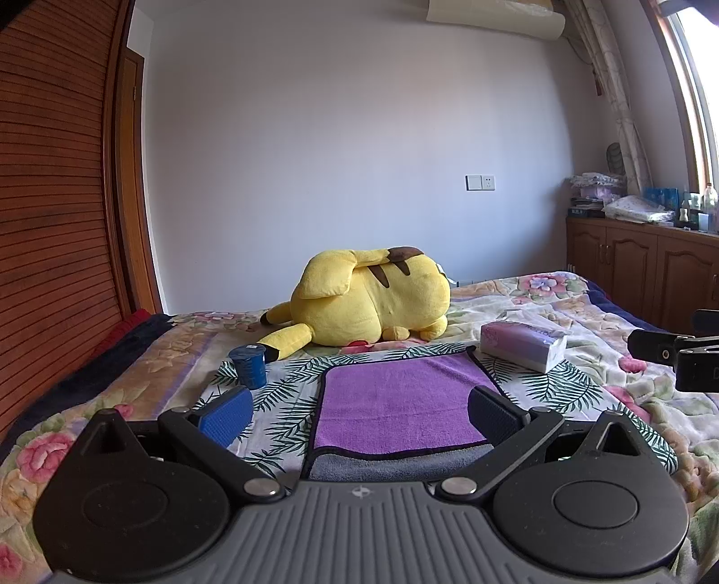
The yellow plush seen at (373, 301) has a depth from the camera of 76.2 centimetres.
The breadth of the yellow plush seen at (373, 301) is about 22.3 centimetres.
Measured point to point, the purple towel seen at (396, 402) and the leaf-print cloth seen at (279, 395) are 19.4 centimetres apart.
